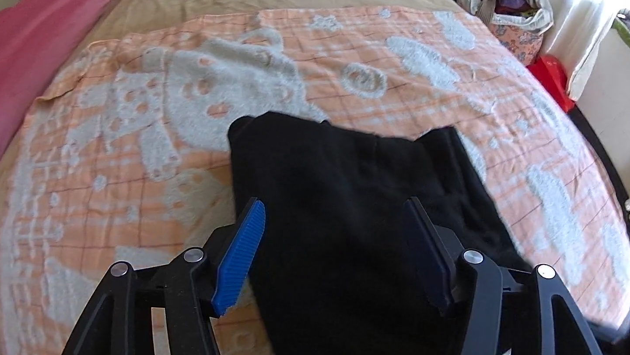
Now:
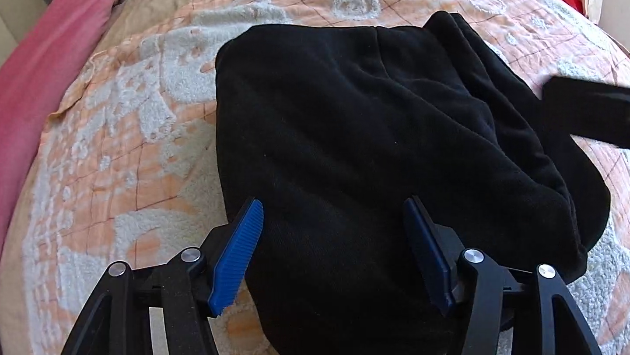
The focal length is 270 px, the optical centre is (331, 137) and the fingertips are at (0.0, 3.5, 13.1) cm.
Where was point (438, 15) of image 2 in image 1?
[435, 132]
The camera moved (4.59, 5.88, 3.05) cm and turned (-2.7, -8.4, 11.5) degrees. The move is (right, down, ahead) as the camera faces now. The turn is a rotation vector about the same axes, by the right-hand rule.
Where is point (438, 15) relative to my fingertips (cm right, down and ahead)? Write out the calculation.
Same point in image 1: (435, 132)
Lens distortion: too large to triangulate
Depth ≈ 18.4 cm
Right of the camera ≈ 8.4 cm
Down from the camera ≈ -9.5 cm
From the fingertips = (right, down, depth) - fingertips = (8.4, -9.5, 18.4) - (0.0, 3.5, 13.1) = (8.4, -13.0, 5.3) cm
Between the fingers? no
